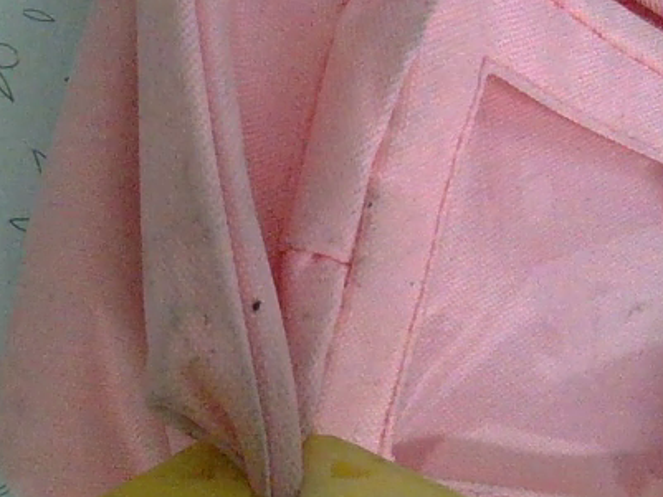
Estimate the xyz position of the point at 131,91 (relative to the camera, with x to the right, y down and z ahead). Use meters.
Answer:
(-0.044, -0.034, 0.137)

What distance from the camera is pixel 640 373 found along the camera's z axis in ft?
0.77

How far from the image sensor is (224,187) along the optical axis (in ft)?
0.31

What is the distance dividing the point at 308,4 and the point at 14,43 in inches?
3.13

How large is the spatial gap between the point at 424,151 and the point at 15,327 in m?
0.10

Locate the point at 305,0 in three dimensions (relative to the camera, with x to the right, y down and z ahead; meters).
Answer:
(-0.008, -0.070, 0.180)

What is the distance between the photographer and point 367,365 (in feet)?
0.45

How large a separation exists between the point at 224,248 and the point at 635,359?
0.19 meters

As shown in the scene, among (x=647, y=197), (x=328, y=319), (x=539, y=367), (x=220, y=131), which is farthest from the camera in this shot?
(x=647, y=197)

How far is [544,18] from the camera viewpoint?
194mm

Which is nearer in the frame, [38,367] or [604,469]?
[38,367]

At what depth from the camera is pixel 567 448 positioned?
0.21m

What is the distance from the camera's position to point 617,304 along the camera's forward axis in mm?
232

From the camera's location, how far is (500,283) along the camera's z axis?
0.21 m

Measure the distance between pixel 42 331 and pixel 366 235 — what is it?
2.88 inches

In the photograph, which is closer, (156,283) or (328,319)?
(156,283)

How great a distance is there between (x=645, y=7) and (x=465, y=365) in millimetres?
138

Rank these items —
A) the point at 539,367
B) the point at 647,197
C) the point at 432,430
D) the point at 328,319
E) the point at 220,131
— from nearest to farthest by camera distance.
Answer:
1. the point at 220,131
2. the point at 328,319
3. the point at 432,430
4. the point at 539,367
5. the point at 647,197

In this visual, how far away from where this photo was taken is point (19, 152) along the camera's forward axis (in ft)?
0.47

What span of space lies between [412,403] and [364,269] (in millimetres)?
62

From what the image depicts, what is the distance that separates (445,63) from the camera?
167 mm

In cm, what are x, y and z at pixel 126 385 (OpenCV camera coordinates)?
(-4.4, 2.9, 13.4)
